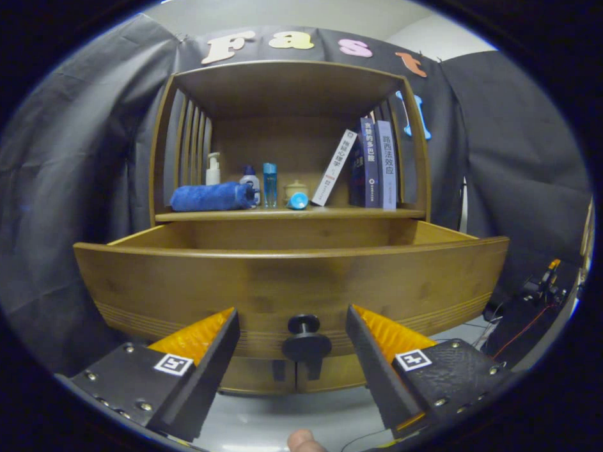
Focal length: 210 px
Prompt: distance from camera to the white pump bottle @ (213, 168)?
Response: Close to 0.549 m.

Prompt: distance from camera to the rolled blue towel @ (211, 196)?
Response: Close to 0.371 m.

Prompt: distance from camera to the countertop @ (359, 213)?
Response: Close to 0.352 m.

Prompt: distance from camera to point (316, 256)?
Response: Close to 0.147 m.

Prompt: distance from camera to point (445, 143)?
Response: Close to 0.769 m.

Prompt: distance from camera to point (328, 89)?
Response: Close to 0.442 m.

